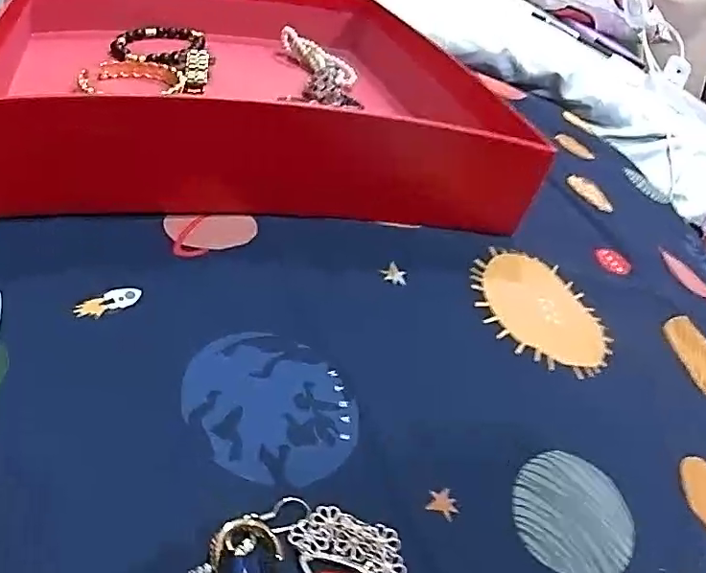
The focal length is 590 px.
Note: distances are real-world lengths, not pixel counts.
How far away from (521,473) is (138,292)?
13.5 centimetres

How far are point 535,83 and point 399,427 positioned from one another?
0.465 metres

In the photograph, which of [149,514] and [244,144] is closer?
[149,514]

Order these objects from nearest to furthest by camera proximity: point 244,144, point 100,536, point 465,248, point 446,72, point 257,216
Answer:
point 100,536, point 244,144, point 257,216, point 465,248, point 446,72

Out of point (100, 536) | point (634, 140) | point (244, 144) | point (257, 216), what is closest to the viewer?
point (100, 536)

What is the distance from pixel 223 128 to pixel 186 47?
0.673 feet

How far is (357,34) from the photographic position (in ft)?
1.389

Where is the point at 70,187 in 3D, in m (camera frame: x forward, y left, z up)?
(0.192, 0.098, 0.039)

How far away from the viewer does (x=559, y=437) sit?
193 mm

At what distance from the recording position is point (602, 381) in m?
0.225

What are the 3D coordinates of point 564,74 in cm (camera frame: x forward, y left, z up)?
(54.1, -21.5, 21.8)

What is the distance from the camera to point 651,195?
0.439m

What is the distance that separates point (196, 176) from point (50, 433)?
109 millimetres

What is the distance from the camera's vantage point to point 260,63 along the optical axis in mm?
367

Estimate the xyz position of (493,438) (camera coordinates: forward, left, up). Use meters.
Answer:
(0.183, -0.046, -0.047)

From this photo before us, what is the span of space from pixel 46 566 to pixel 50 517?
0.042 feet

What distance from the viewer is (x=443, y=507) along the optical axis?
0.158 metres

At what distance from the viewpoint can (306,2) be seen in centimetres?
40.2

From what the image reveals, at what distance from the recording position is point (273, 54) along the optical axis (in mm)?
389

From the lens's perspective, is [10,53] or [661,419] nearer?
[661,419]

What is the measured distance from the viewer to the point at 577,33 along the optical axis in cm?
89.0

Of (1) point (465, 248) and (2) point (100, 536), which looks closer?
(2) point (100, 536)

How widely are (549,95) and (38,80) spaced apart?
1.499ft
